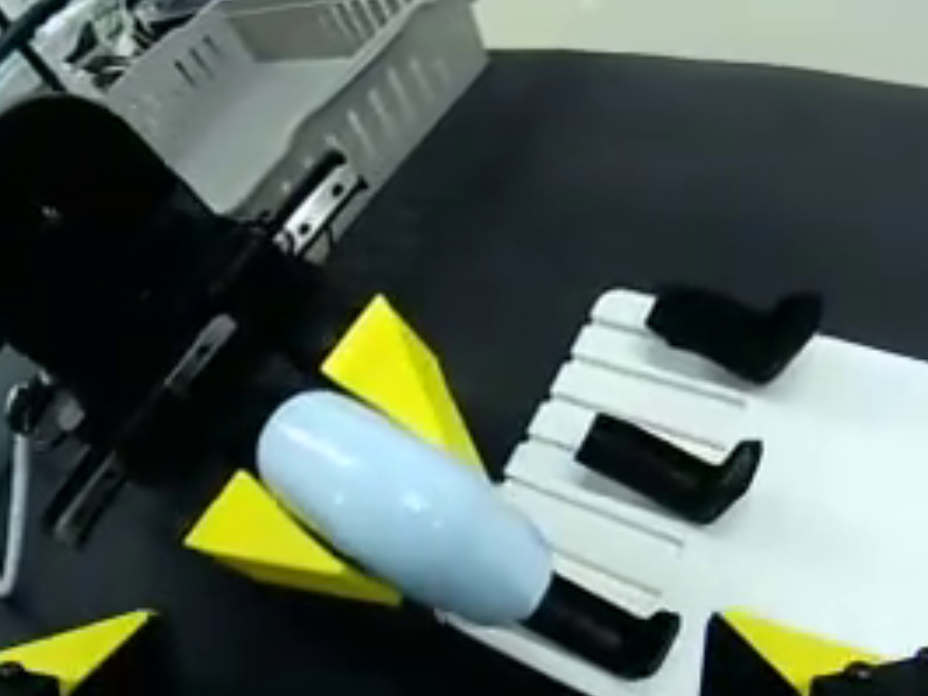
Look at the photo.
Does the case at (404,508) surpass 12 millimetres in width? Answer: Yep.
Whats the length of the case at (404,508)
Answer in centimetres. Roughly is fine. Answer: 6 centimetres.
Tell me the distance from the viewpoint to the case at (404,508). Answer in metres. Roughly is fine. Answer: 0.12 metres.
